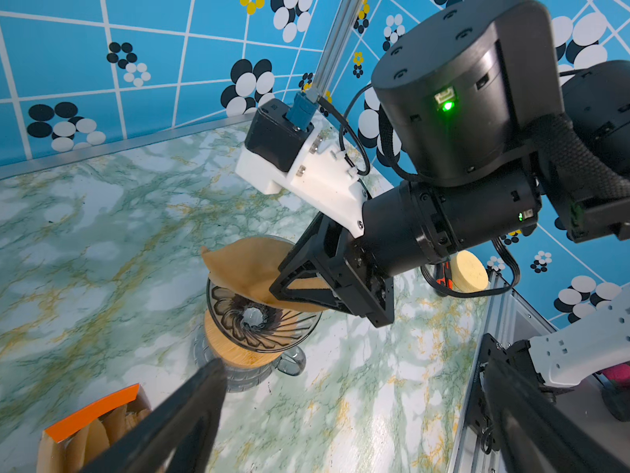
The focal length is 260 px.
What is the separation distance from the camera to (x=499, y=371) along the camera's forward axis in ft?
0.268

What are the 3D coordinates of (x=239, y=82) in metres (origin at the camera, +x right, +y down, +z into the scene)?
(-0.163, -0.324, 0.603)

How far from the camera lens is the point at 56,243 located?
386 millimetres

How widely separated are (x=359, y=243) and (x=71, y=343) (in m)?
0.351

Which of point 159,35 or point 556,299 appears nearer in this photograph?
point 159,35

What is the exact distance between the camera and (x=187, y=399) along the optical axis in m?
0.083

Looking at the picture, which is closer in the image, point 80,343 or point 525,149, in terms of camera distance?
point 525,149

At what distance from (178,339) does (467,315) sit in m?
0.564

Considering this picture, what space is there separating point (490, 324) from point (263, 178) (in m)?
0.656

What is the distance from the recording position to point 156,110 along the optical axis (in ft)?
1.711

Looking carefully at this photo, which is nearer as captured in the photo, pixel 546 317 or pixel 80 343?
pixel 80 343

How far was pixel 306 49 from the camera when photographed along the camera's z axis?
26.25 inches

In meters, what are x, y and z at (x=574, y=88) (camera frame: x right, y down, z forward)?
(0.148, -0.079, 0.126)

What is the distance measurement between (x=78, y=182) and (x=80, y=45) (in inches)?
6.74

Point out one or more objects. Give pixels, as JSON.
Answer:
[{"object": "glass jug", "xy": [291, 362]}, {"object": "wooden ring", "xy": [237, 354]}]

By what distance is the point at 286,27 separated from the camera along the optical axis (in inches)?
22.77

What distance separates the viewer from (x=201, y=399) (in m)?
0.089

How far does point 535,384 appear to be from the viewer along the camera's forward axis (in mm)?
369
